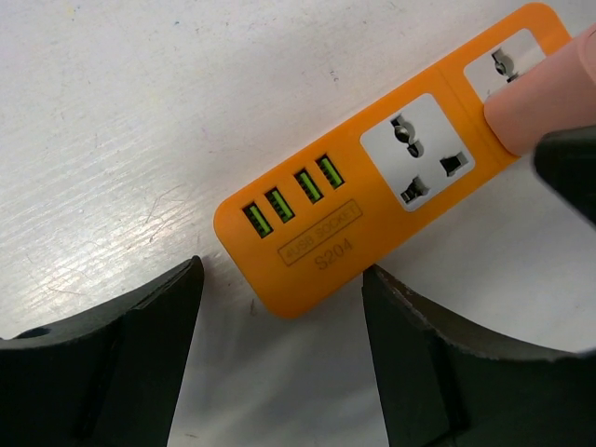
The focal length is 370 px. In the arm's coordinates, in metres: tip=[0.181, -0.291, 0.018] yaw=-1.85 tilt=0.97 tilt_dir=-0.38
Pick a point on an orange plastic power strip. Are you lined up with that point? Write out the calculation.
Orange plastic power strip: pixel (294, 261)
Spot straight below the gripper: (282, 269)
Offset right in the image ≈ 0.002 m
Offset up in the image ≈ 0.004 m
Image right, in the arm's axes = (cos(yaw), sin(yaw)) = (cos(-1.85), sin(-1.85)) = (-0.276, -0.961)
Image up, in the arm's axes = (-sin(yaw), cos(yaw)) = (0.961, -0.276)
Move = offset right · image right + offset up · image up = 0.002 · (-0.276, -0.961) + 0.004 · (0.961, -0.276) = (0.003, -0.003) m
Target = tip + move = (0.181, -0.291) + (0.003, -0.003) = (0.184, -0.294) m
Distance to move = √(0.003² + (-0.003)²) = 0.004 m
Lined up (within 0.02 m)? 0.004 < 0.02, so yes
